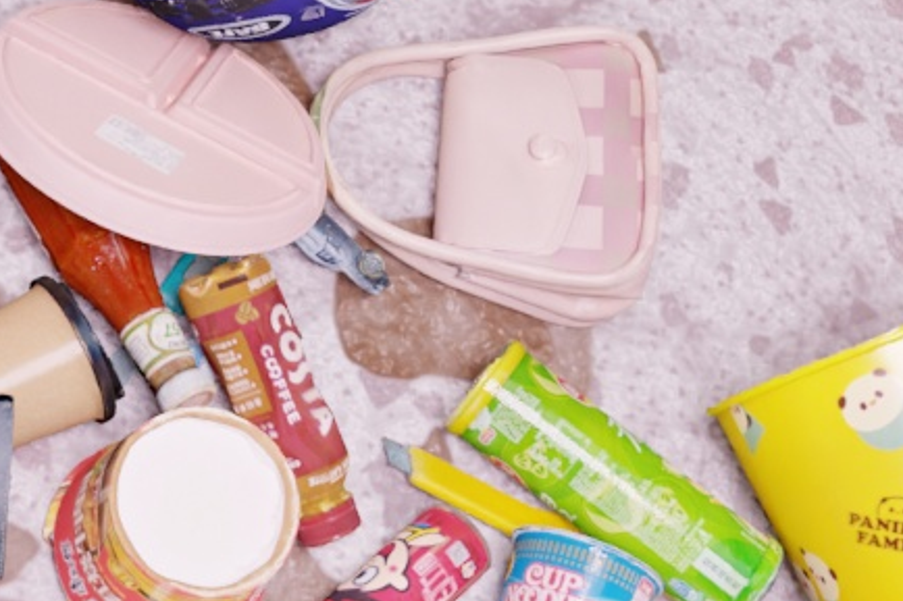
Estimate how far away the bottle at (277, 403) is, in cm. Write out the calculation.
Opposite edges: (206, 258), (331, 542)
Actual size ≈ 18.4 cm
Size in pixels = √((331 - 206)² + (542 - 258)²) = 310 px
Focal length ≈ 1910 px
Depth = focal length · actual size / size in pixels = 1910 · 18.4 / 310 = 113.4 cm
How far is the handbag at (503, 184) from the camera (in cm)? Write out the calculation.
Opposite edges: (327, 175), (661, 175)
Actual size ≈ 21.9 cm
Size in pixels = 661 - 327 = 334 px
Depth = focal length · actual size / size in pixels = 1910 · 21.9 / 334 = 125.2 cm
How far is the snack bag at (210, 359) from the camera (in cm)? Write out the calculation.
Opposite edges: (130, 356), (303, 349)
Actual size ≈ 10.6 cm
Size in pixels = √((303 - 130)² + (356 - 349)²) = 173 px
Depth = focal length · actual size / size in pixels = 1910 · 10.6 / 173 = 117.0 cm
